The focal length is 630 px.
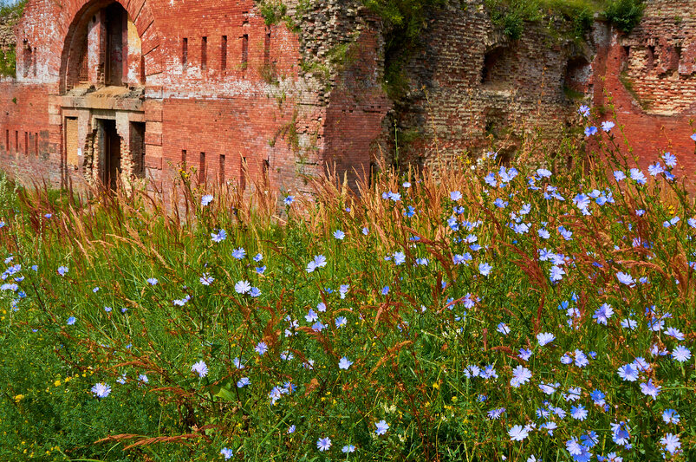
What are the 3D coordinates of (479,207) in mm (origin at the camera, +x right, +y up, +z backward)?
(707, 127, -3368)

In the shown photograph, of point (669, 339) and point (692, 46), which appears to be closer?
point (669, 339)

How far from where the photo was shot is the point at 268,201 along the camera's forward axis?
17.1 feet

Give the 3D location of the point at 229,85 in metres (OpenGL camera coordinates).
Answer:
(-2.08, 2.56, -11.03)

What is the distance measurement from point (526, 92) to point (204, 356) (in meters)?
12.0

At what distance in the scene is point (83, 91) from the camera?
14.4 m

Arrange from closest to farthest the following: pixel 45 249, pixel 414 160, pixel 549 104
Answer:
pixel 45 249
pixel 414 160
pixel 549 104

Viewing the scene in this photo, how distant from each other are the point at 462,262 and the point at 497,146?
10.1 meters

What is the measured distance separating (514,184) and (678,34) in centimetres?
1242

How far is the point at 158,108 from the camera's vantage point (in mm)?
12680

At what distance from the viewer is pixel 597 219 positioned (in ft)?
9.64

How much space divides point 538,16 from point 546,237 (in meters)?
11.3

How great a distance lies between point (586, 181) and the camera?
4038mm

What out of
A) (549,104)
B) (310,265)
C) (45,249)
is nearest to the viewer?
(310,265)

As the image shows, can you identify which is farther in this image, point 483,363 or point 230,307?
point 230,307

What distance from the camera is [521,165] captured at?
3535 mm

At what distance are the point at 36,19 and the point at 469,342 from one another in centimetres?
1676

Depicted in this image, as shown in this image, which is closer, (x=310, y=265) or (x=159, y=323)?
(x=310, y=265)

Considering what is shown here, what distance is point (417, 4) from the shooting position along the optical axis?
10.7m

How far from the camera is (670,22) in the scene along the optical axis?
1352cm

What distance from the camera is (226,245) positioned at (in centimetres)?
463

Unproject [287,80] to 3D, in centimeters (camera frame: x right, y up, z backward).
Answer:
(-98, 245, -1015)

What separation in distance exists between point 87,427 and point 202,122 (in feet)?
30.9
